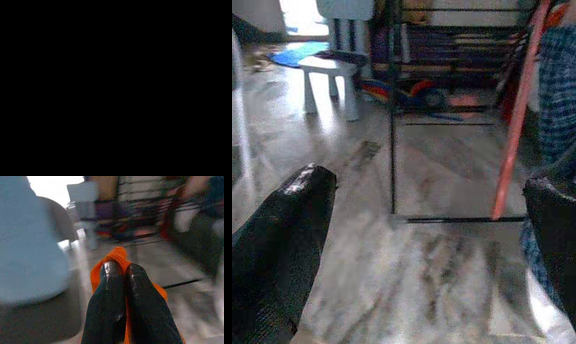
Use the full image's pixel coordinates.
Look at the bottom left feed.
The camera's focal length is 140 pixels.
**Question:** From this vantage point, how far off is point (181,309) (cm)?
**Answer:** 91.4

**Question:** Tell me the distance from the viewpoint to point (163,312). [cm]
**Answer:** 5.8

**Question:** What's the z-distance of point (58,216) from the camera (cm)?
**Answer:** 55.2

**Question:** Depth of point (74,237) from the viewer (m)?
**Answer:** 0.571

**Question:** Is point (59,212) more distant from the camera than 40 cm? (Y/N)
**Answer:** Y

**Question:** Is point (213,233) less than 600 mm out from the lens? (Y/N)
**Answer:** N

